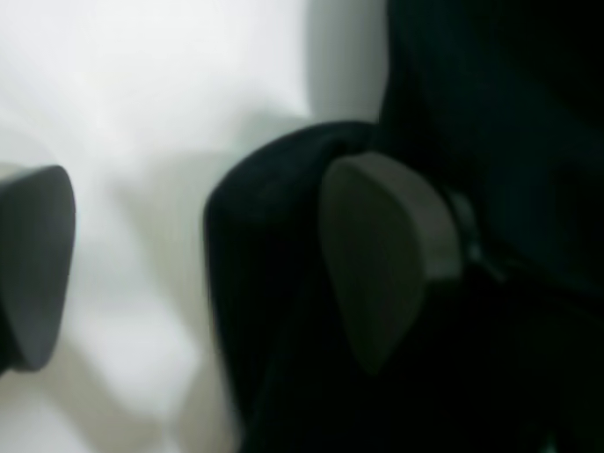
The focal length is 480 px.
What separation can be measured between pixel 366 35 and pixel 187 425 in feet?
0.365

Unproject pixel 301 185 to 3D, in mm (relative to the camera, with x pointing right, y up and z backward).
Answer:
(-1, 9, -107)

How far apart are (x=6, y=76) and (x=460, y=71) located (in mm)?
108

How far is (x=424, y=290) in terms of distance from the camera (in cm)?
7.5

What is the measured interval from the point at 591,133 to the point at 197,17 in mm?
96

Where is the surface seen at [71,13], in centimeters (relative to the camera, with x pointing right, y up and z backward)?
(-5.8, 5.4, -11.2)

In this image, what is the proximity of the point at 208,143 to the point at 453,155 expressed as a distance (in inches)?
2.26

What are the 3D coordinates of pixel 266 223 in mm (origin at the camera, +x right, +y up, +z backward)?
(-8, 1, -106)

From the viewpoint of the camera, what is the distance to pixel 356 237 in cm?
9.2

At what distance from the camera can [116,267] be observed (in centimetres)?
11.4

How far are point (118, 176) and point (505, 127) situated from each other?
9.1 cm

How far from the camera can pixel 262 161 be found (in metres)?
0.119

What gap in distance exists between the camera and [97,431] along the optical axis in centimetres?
11.2

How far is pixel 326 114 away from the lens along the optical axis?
5.02 inches

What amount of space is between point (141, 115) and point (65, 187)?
0.094ft

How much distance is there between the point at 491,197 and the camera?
0.115 m

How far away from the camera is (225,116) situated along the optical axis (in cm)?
12.1

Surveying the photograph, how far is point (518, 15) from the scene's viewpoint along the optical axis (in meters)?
0.117
